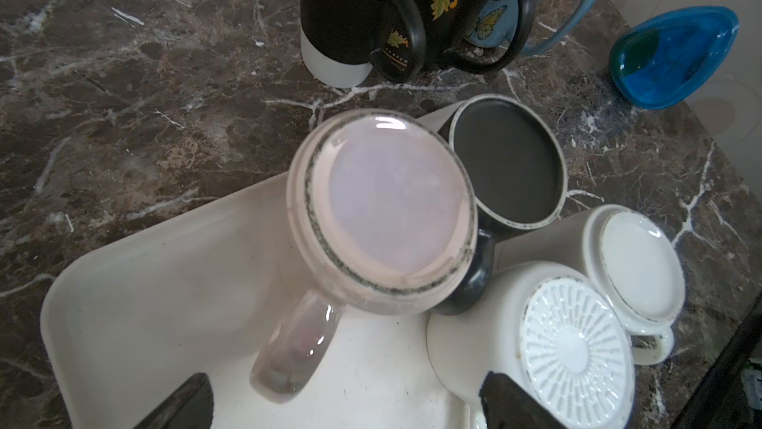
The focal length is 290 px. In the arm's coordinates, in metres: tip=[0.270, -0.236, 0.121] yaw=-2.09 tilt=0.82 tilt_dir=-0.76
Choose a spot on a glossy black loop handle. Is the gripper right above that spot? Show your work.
Glossy black loop handle: pixel (400, 74)
Going straight down, the gripper lands at: (307, 363)
Error right in the image ~ 0.058 m
Error up in the image ~ 0.194 m
Image right, in the arm's axes = (cos(yaw), sin(yaw)) = (cos(-2.09), sin(-2.09)) = (-0.496, -0.868)
Image up, in the arm's axes = (-sin(yaw), cos(yaw)) = (0.868, -0.496)
Move = error right * image right + error up * image up = 0.058 * (-0.496, -0.868) + 0.194 * (0.868, -0.496) = (0.140, -0.147) m
New position = tip + move = (0.270, -0.236) + (0.140, -0.147) = (0.410, -0.383) m
Distance to move = sqrt(0.140**2 + (-0.147)**2) = 0.203 m
Lined up (within 0.02 m)? 0.203 >= 0.02, so no
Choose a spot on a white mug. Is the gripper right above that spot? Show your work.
White mug: pixel (607, 241)
Going straight down, the gripper lands at: (307, 363)
Error right in the image ~ 0.181 m
Error up in the image ~ 0.068 m
Image right, in the arm's axes = (cos(yaw), sin(yaw)) = (cos(-2.09), sin(-2.09)) = (-0.496, -0.868)
Image up, in the arm's axes = (-sin(yaw), cos(yaw)) = (0.868, -0.496)
Move = error right * image right + error up * image up = 0.181 * (-0.496, -0.868) + 0.068 * (0.868, -0.496) = (-0.031, -0.191) m
New position = tip + move = (0.270, -0.236) + (-0.031, -0.191) = (0.239, -0.427) m
Distance to move = sqrt((-0.031)**2 + (-0.191)**2) = 0.193 m
Lined up (within 0.02 m)? 0.193 >= 0.02, so no
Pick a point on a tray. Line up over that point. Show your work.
Tray: pixel (170, 305)
Going straight down, the gripper lands at: (307, 363)
Error right in the image ~ -0.089 m
Error up in the image ~ 0.035 m
Image right, in the arm's axes = (cos(yaw), sin(yaw)) = (cos(-2.09), sin(-2.09)) = (-0.496, -0.868)
Image up, in the arm's axes = (-sin(yaw), cos(yaw)) = (0.868, -0.496)
Move = error right * image right + error up * image up = -0.089 * (-0.496, -0.868) + 0.035 * (0.868, -0.496) = (0.075, 0.060) m
New position = tip + move = (0.270, -0.236) + (0.075, 0.060) = (0.345, -0.176) m
Distance to move = sqrt(0.075**2 + 0.060**2) = 0.096 m
Lined up to begin with (within 0.02 m)? 0.096 >= 0.02, so no
